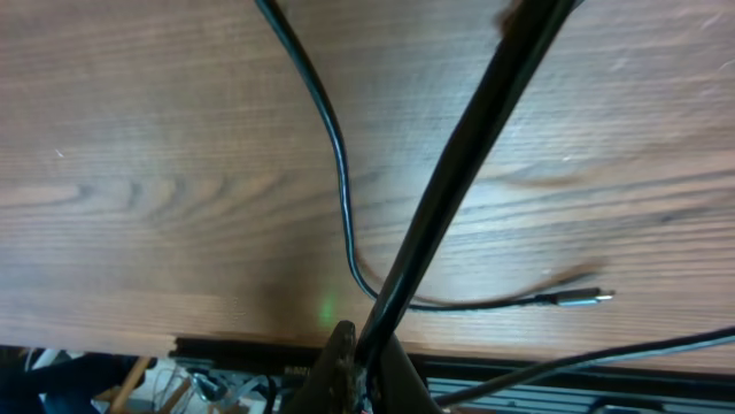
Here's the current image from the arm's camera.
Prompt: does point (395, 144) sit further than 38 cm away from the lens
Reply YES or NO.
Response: NO

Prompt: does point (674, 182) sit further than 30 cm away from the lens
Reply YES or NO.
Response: NO

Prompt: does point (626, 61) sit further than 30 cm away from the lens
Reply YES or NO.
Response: NO

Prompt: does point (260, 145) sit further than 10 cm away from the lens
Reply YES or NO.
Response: YES

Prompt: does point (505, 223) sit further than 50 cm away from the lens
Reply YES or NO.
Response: NO

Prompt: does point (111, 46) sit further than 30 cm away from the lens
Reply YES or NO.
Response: NO

